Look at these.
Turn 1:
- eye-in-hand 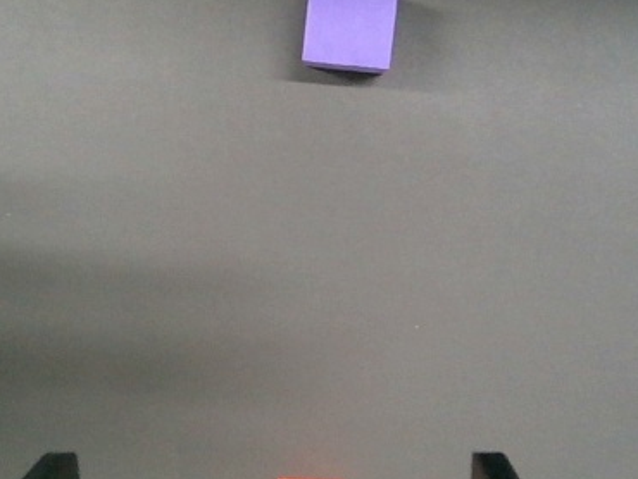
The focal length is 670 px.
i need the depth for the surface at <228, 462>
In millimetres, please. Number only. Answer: 587
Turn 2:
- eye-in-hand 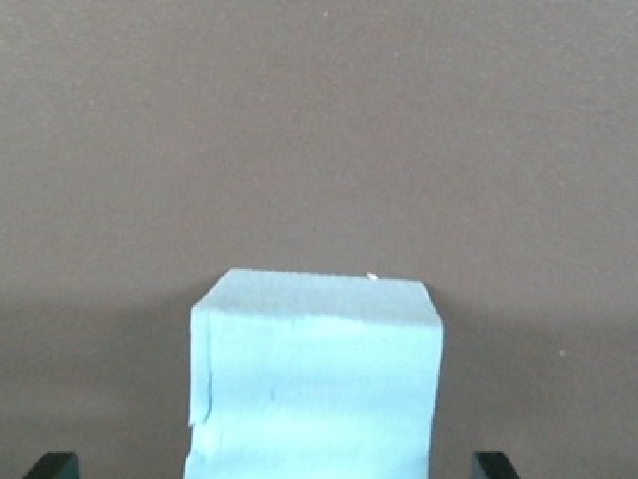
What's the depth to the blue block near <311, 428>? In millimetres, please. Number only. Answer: 149
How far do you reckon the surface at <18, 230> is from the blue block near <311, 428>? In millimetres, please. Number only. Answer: 115
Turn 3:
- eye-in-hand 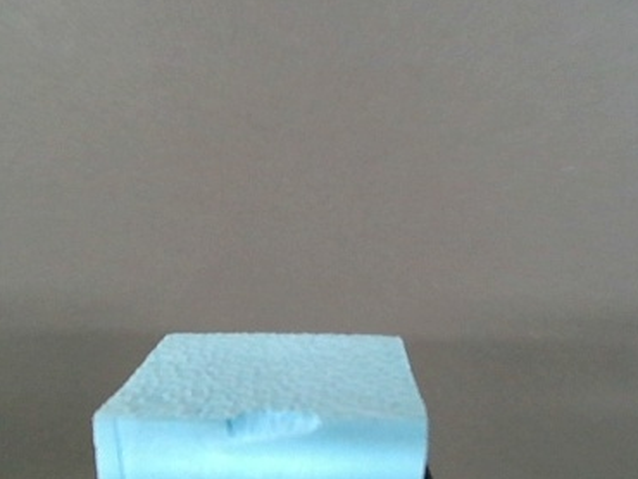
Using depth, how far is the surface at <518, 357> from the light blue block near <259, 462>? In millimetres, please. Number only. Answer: 234
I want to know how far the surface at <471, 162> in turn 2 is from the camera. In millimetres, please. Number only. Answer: 200
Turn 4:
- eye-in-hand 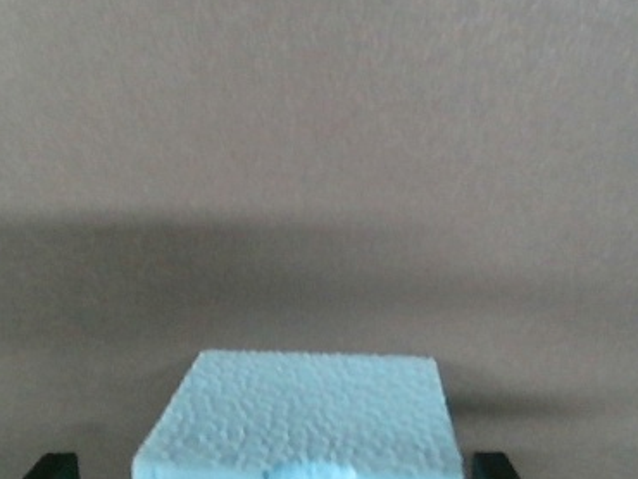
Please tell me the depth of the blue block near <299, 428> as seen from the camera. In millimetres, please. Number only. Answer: 128
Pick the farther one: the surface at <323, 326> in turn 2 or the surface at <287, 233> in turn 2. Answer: surface at <287, 233> in turn 2
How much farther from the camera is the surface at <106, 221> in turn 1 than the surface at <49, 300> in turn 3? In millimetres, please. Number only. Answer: 242
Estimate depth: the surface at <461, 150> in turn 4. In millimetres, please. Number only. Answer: 159
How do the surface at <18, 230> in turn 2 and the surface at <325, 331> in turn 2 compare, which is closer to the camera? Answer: surface at <325, 331> in turn 2
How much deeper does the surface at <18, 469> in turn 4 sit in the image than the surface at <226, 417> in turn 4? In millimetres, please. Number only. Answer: 46
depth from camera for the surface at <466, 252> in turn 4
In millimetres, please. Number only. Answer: 163
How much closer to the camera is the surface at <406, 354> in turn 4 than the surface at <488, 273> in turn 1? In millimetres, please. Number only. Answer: 381
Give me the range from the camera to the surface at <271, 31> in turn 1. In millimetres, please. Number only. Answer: 520
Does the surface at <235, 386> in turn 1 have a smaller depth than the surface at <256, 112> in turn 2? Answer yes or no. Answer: no
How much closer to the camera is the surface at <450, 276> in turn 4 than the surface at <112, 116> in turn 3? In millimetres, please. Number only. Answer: 134
